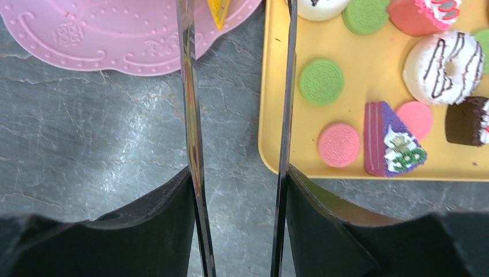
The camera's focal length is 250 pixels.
Along the approach vector, what's the offset from the TCP to the tray @ (374, 57)? Round it. Tell me briefly.
Looks like 14 cm.
Determine the left-right offset of the tray @ (374, 57) from the fingertips. Round it. Tell me briefly.
Best guess: 13 cm to the right.
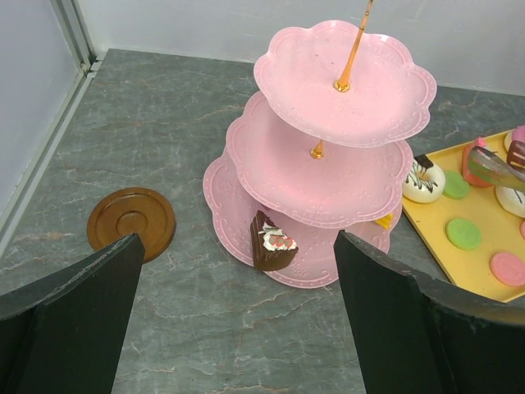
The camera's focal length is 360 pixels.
Along the approach vector, what's the offset from the TCP to the chocolate wedge? Round it. Tell me briefly.
Looks like 13 cm.
Determine the left-right offset of the chocolate wedge from the fingertips. Round it. Tell me briefly.
Best guess: 4 cm to the right.
